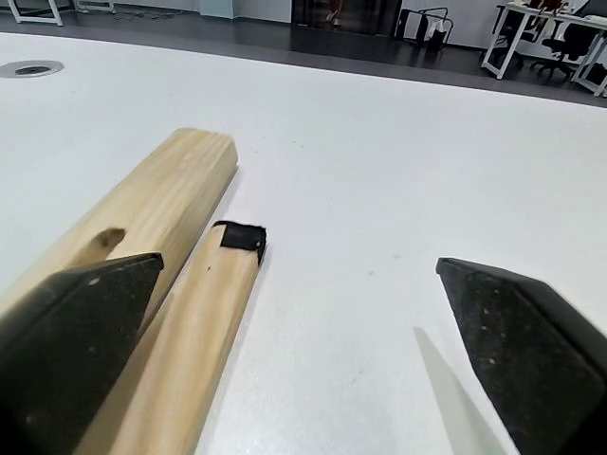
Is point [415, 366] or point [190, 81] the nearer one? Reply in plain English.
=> Comparing point [415, 366] and point [190, 81], the smaller distance from the camera belongs to point [415, 366].
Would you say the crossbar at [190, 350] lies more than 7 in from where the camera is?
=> no
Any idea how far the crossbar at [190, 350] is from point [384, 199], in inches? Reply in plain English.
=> The direct distance between the crossbar at [190, 350] and point [384, 199] works out to 5.4 in.
